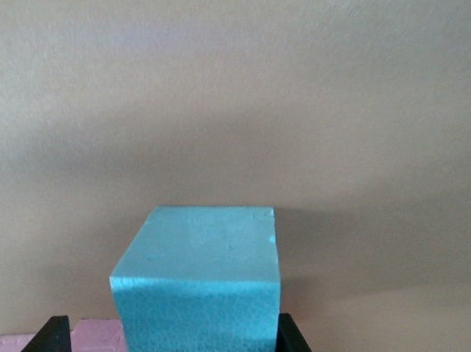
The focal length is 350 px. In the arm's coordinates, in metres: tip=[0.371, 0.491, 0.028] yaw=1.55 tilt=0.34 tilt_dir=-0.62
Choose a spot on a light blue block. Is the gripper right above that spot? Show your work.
Light blue block: pixel (198, 281)
Where the gripper would land: (172, 319)
Offset right in the picture ≈ 0.018 m
Offset up in the picture ≈ 0.045 m
Picture right, in the arm's axes = (cos(yaw), sin(yaw)) = (cos(1.55), sin(1.55)) = (0.021, 1.000)
Picture up, in the arm's axes = (-sin(yaw), cos(yaw)) = (-1.000, 0.021)
Move = offset right · picture right + offset up · picture up = 0.018 · (0.021, 1.000) + 0.045 · (-1.000, 0.021) = (-0.045, 0.019) m
Target = tip + move = (0.371, 0.491) + (-0.045, 0.019) = (0.326, 0.510) m
Distance to move = √((-0.045)² + 0.019²) = 0.049 m
Lined up (within 0.02 m)? 0.049 ≥ 0.02, so no
